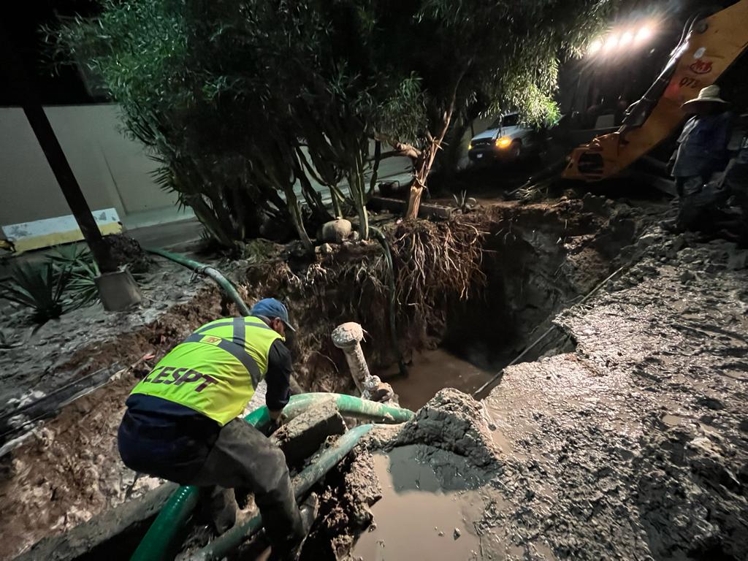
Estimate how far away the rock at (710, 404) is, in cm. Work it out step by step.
Edges: (697, 400), (724, 406)
Actual size ≈ 13.2 cm
Size in the image = √((724 − 697)² + (406 − 400)²) = 28 px
Focal length ≈ 310 px
Distance from the camera = focal length × actual size ÷ size in the image = 310 × 13.2 ÷ 28 = 146.1 cm
